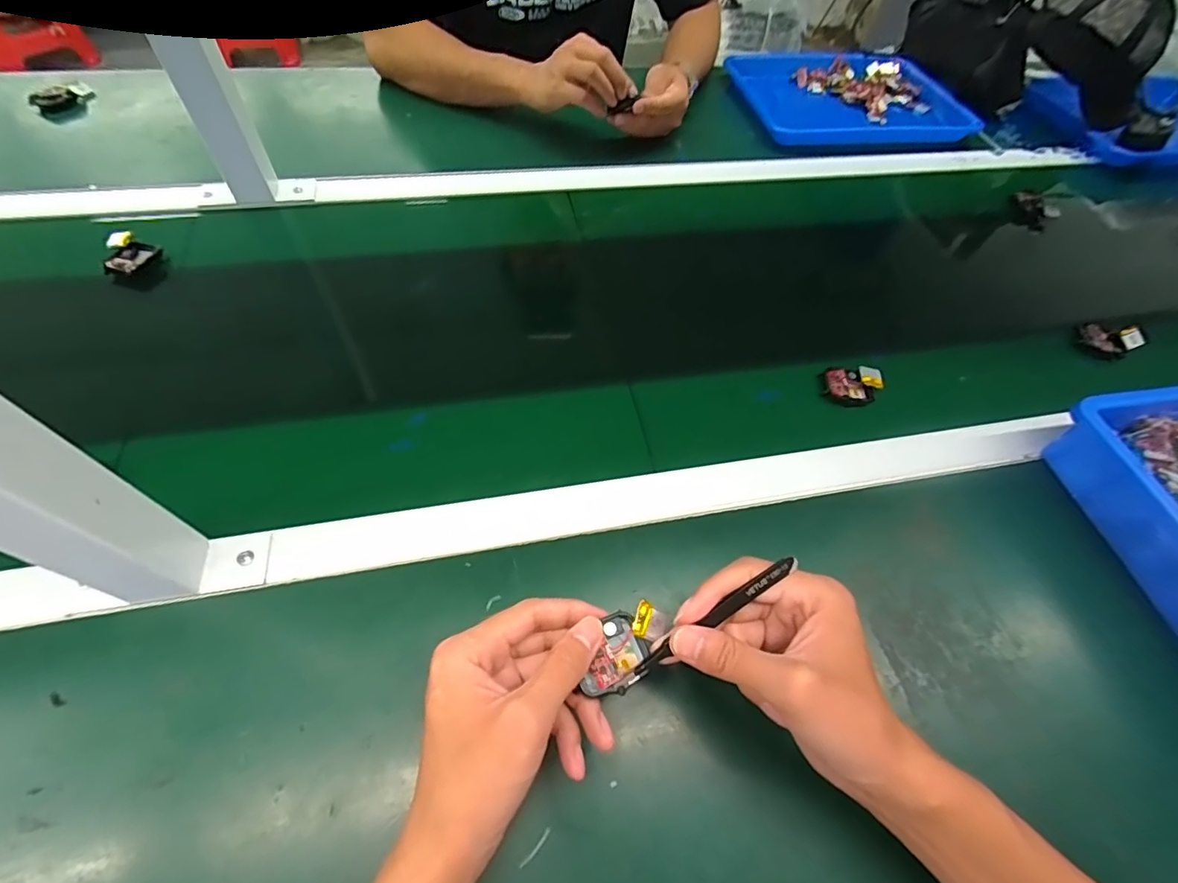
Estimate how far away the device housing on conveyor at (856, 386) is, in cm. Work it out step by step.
Edges: (822, 388), (884, 384)
True span ≈ 5.9 cm
Span in the image = √((884 - 822)² + (388 - 384)²) = 62 px
Focal length ≈ 510 px
Distance = focal length × true span / span in the image = 510 × 5.9 / 62 = 48.5 cm
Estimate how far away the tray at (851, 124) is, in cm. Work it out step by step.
Edges: (724, 66), (982, 129)
True span ≈ 41.0 cm
Span in the image = √((982 - 724)² + (129 - 66)²) = 266 px
Distance = focal length × true span / span in the image = 510 × 41.0 / 266 = 78.6 cm
